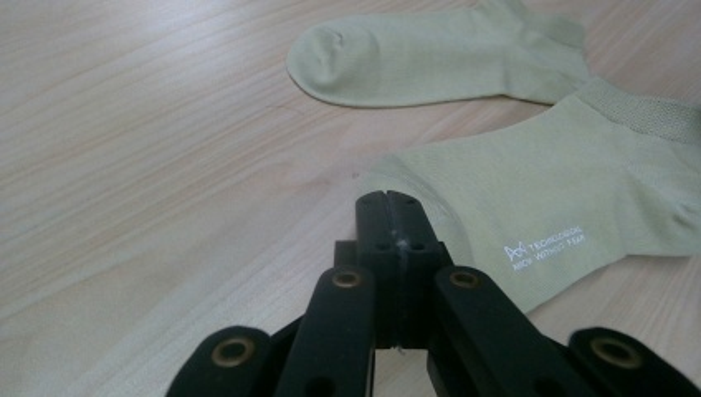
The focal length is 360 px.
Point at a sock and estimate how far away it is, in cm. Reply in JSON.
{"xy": [553, 194], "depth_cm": 17.5}
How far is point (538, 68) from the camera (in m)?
0.232
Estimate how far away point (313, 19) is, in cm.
23.0
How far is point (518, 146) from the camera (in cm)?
18.7
